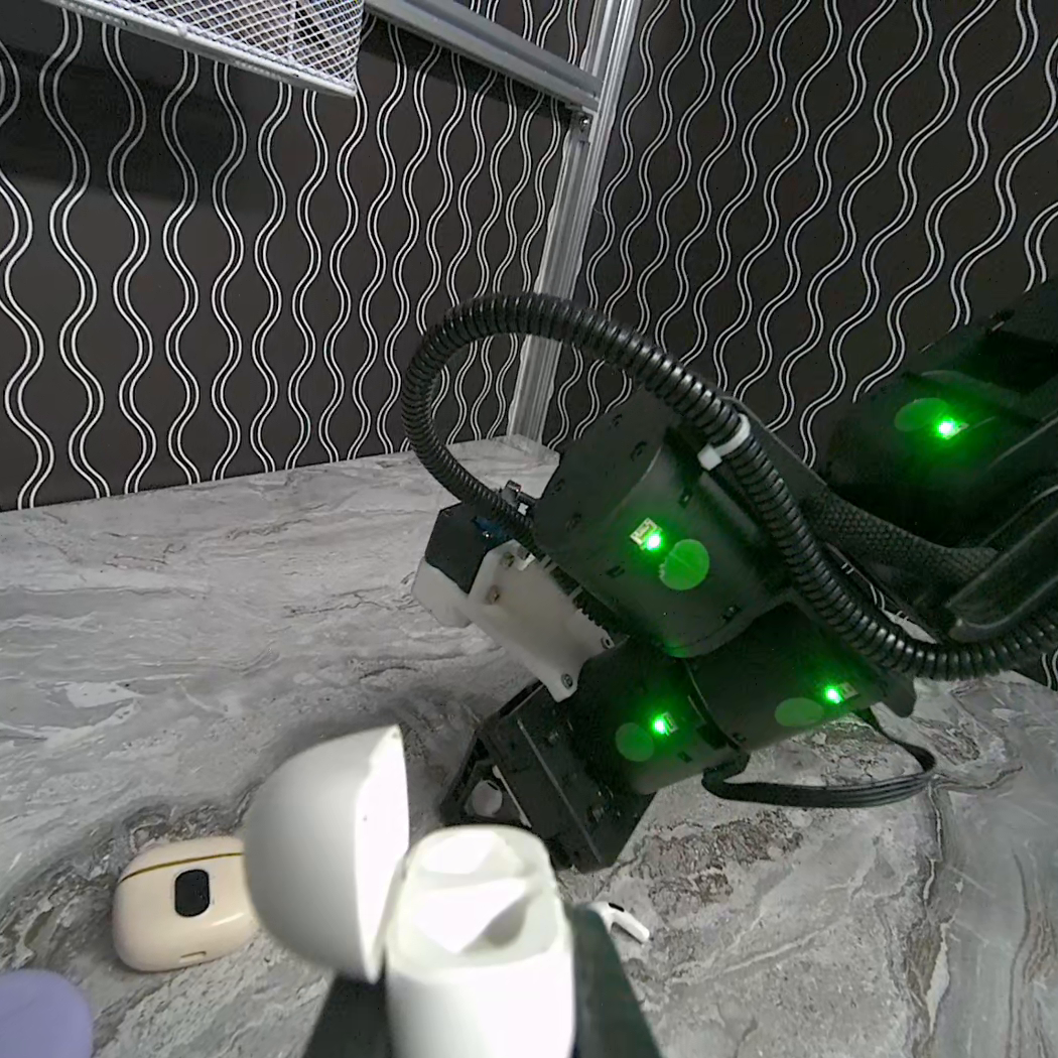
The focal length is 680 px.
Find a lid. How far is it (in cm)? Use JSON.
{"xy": [322, 833], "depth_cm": 7.3}
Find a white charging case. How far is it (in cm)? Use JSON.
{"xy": [450, 917], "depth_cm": 7.5}
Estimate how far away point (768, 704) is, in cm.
22.2
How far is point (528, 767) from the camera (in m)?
0.264
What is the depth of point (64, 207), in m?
0.496
